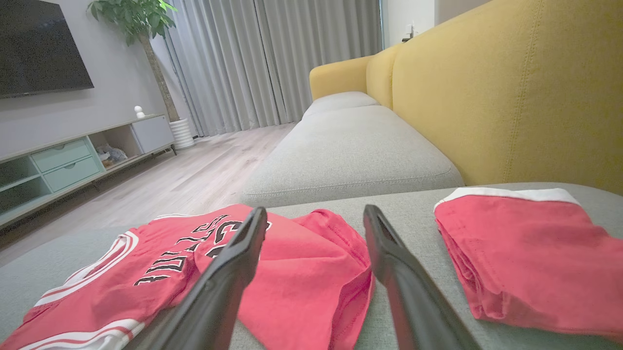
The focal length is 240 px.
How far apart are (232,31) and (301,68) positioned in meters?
1.005

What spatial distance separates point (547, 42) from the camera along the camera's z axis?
1.223ft

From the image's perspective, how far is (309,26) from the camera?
119.58 inches

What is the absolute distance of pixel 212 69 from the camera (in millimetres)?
3343

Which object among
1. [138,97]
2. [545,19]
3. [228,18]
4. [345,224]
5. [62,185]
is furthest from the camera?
[228,18]

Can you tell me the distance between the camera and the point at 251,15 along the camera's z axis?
118.91 inches

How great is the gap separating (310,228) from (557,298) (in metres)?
0.213

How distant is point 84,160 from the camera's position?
1.824 metres

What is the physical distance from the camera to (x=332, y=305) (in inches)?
7.69

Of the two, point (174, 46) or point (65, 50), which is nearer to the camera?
point (65, 50)

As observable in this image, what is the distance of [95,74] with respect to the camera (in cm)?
224.9

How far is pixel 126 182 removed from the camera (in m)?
2.140

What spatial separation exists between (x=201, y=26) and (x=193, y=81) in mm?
718

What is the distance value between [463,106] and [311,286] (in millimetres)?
611

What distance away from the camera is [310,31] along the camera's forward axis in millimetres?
3061

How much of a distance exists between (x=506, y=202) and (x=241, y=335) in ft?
0.910

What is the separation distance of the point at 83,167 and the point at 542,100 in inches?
102.80

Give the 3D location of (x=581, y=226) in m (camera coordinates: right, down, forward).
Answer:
(0.246, 0.029, 0.207)

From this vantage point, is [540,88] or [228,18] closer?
[540,88]

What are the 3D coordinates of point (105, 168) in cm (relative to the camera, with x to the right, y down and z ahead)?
(-179.5, -23.0, 203.9)

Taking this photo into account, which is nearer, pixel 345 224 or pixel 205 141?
pixel 345 224

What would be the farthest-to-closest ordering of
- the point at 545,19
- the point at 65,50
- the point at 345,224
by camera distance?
the point at 65,50 > the point at 545,19 > the point at 345,224

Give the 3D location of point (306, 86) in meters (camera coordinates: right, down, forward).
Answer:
(-0.073, -1.523, 3.364)
